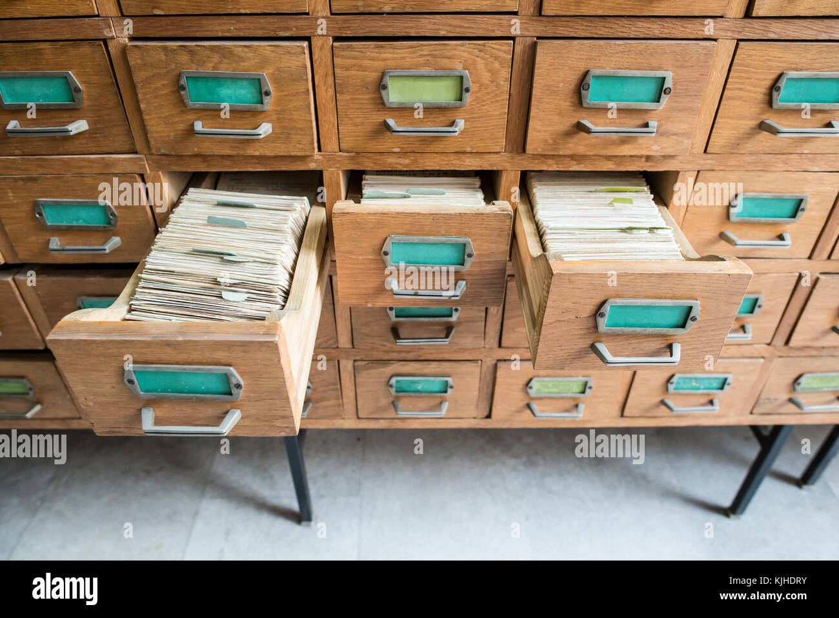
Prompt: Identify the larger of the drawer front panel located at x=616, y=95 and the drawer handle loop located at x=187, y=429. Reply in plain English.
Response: The bigger one is the drawer front panel.

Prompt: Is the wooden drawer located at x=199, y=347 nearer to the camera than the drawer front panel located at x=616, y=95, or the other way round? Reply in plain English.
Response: The wooden drawer, by the look of it.

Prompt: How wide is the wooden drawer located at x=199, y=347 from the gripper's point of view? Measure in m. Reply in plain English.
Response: Somewhere near 0.14 m.

